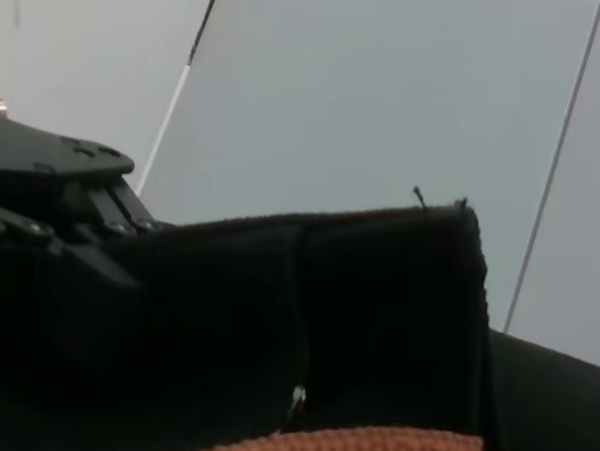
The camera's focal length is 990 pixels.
How far does the camera sit from pixel 400,64? Answer in metres.
Approx. 0.750 meters.

Is pixel 566,179 nearer to the camera than pixel 379,53, or the other way round?
Pixel 566,179.

What's the depth to pixel 574,240? Answer in metres.
Approx. 0.614 meters.

Give me the range from the camera to pixel 590,284. Answer in metres.
Approx. 0.597 meters.

